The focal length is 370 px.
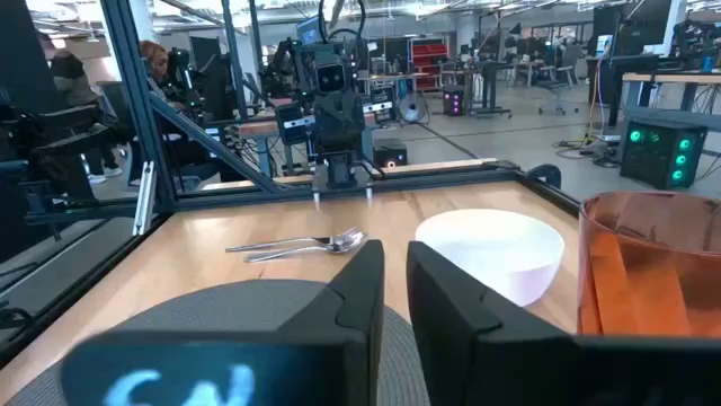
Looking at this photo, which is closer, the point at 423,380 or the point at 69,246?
the point at 423,380

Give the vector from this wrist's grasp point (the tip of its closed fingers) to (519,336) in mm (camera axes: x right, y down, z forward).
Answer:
(15, 3, -52)

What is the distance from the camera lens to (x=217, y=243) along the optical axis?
615 millimetres

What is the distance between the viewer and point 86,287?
1.652ft

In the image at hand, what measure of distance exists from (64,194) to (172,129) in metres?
0.258

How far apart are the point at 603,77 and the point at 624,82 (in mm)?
206

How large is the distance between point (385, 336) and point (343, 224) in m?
0.297

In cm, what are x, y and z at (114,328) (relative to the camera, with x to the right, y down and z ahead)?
(-28.1, 14.8, 41.8)

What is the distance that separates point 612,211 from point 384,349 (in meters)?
0.226

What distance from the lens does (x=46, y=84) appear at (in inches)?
95.80

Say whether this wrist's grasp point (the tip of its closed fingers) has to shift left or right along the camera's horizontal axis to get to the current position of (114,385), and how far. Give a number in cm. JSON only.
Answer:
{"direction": "left", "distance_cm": 3.4}

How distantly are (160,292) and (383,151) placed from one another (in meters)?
2.414

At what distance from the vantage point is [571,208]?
60.7 cm

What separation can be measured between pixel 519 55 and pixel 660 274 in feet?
17.000

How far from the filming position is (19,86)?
2211 millimetres

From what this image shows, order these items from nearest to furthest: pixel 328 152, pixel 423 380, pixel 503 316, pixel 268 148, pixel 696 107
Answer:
pixel 503 316, pixel 423 380, pixel 328 152, pixel 268 148, pixel 696 107

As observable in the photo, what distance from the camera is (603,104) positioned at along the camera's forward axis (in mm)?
3706

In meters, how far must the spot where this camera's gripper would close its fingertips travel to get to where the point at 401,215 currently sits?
0.552

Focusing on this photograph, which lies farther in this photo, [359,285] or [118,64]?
[118,64]

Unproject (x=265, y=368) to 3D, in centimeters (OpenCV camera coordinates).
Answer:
(-0.9, 1.6, 3.4)

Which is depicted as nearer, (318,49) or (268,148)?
(318,49)

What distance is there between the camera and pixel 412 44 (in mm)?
4459

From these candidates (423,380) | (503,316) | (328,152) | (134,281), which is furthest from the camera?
(328,152)

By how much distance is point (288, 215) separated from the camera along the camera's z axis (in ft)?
2.302

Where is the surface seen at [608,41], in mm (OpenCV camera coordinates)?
(2445, -1549, 3540)

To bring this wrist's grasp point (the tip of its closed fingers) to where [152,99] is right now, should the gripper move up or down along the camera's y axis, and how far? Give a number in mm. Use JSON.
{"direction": "up", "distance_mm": 206}

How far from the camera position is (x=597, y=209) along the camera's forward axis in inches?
9.43
